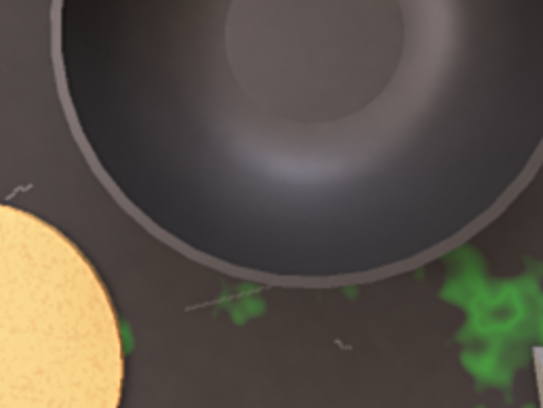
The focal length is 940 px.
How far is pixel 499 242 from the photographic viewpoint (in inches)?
11.62

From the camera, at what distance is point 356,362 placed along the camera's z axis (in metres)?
0.305

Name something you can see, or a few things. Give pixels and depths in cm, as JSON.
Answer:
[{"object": "bowl", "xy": [318, 24], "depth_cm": 29.0}]

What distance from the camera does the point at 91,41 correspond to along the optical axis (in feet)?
0.884

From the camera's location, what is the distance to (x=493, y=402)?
0.987 ft

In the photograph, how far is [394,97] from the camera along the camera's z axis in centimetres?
28.9

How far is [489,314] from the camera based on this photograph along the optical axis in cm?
29.8
